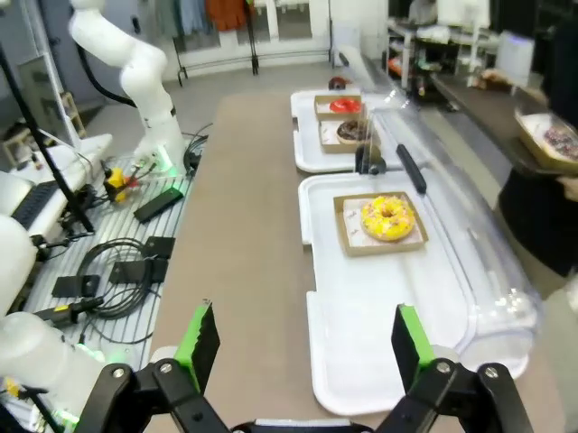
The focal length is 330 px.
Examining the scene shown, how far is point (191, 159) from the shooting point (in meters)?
1.034

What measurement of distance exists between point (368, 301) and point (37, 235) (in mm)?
901

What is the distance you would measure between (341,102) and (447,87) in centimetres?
34.7

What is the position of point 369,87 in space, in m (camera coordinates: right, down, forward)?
(0.160, -0.272, 0.601)

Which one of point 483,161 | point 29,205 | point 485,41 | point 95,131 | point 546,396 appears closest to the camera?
point 546,396

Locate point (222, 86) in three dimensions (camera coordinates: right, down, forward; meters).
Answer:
(-0.761, -1.576, 3.454)

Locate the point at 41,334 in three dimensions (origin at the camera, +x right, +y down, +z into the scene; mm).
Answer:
(-365, 162, 365)

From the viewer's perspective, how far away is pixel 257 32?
3.518 metres

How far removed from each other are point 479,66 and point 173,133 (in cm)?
307.4

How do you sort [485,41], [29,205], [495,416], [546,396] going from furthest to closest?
1. [485,41]
2. [29,205]
3. [546,396]
4. [495,416]

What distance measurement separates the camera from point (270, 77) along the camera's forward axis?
351.9cm

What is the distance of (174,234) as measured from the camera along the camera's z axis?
0.832 m

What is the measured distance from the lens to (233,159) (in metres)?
0.793

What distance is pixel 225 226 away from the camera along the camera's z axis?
621mm

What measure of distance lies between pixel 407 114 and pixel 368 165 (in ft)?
0.460

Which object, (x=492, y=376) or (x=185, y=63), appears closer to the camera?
(x=492, y=376)

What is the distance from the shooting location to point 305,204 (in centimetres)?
60.3

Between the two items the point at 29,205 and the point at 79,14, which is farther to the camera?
the point at 29,205

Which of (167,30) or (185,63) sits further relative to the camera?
(185,63)

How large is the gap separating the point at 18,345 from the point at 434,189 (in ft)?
1.864

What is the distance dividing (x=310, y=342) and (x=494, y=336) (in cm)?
23.6

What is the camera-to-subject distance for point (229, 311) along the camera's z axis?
0.484 meters

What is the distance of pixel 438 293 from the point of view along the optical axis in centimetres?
46.2
